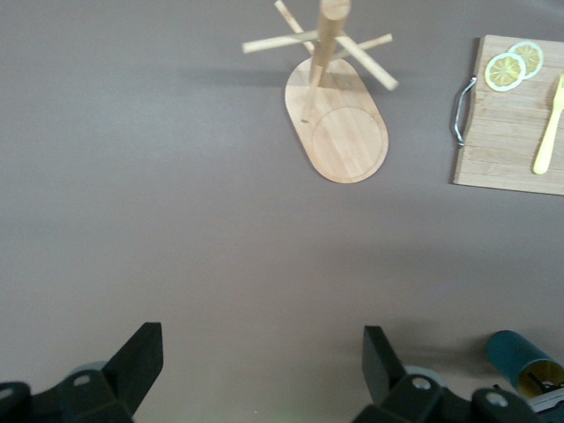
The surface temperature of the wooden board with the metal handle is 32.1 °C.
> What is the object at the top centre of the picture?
It is a wooden stand with several pegs projecting from a central post.
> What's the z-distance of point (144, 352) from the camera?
Roughly 5.2 inches
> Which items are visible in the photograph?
Wooden peg stand, cutting board, lemon slices, spreader, teal cylindrical container, black gripper parts
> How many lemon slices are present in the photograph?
There are two lemon slices.
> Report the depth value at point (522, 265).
Roughly 24.2 inches
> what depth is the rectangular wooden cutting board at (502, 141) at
Roughly 22.2 inches
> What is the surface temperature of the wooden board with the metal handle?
32.1 °C
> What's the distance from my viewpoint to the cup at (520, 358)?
Roughly 22.2 inches
